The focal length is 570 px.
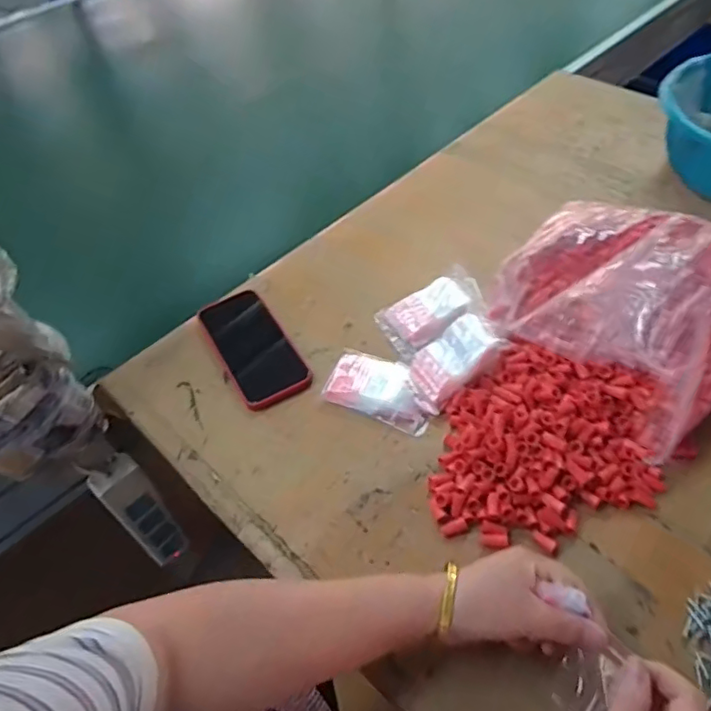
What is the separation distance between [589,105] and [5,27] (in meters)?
1.504

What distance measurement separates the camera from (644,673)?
1.256 feet

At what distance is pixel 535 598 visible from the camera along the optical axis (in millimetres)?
416

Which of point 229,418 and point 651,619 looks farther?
point 229,418

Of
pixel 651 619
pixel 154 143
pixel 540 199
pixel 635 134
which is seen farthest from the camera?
pixel 154 143

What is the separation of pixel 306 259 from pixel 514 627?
0.514m

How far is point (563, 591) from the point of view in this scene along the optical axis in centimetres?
41.7

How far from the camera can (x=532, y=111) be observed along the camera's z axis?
95.9 cm

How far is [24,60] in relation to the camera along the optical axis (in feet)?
4.834

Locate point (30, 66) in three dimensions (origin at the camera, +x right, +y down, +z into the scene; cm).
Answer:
(-82.7, -73.5, 146.6)

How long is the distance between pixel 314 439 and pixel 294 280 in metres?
0.242

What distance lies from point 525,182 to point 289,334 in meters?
0.423

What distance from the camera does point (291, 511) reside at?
54.5 cm

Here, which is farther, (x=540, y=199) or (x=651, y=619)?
(x=540, y=199)

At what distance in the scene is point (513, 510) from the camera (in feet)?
1.692

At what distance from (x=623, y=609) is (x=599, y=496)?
0.095m

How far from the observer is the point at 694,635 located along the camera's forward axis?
1.481 feet

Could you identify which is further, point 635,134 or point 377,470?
point 635,134

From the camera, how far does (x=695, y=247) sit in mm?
580

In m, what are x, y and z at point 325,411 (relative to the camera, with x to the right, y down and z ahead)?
(-0.032, 0.060, 0.614)

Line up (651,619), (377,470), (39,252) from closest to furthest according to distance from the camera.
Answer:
(651,619) < (377,470) < (39,252)

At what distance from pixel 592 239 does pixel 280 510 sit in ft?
1.428

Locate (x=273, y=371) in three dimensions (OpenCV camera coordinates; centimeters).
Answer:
(-9.3, 1.8, 65.1)
